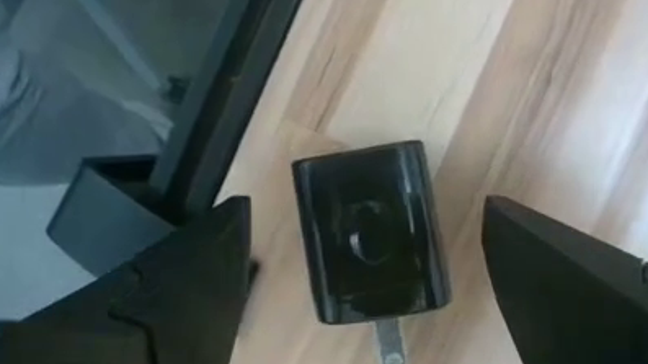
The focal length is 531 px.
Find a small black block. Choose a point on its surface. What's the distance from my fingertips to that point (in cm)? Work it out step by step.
Where the fingertips would meet: pixel (370, 216), depth ~ 10.9 cm
Small black block: pixel (366, 233), depth ~ 11.7 cm
Forward = object depth - fingertip depth = 11.7 - 10.9 = 0.8 cm
Right of the fingertips ~ 0.0 cm
Down from the fingertips ~ 0.5 cm
Total distance = sqrt(forward**2 + right**2 + down**2) = sqrt(0.8**2 + 0.0**2 + 0.5**2) = 0.9 cm
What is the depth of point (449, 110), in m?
0.147
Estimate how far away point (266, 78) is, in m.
0.154
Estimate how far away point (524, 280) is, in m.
0.089
